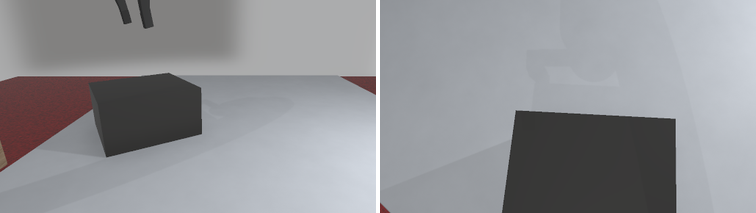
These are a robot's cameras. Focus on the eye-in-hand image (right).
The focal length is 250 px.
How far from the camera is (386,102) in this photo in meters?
0.367

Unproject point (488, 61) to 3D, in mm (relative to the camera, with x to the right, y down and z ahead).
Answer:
(-110, -63, 365)

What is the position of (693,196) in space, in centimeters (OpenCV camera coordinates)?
(15.2, 10.9, 27.7)

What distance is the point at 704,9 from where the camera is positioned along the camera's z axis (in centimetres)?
34.5

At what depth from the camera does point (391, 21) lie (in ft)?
1.332

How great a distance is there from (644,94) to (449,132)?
266 mm

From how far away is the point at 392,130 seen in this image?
1.161ft

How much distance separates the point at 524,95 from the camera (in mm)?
343

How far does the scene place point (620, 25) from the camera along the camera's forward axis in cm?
35.5

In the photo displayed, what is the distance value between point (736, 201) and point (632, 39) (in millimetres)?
245

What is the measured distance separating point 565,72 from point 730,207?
0.875 feet

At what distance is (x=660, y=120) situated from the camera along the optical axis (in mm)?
221

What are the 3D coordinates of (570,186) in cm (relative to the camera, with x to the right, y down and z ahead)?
(0.3, 7.1, 21.5)

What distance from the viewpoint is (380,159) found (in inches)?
13.54

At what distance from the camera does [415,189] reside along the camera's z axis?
12.83 inches
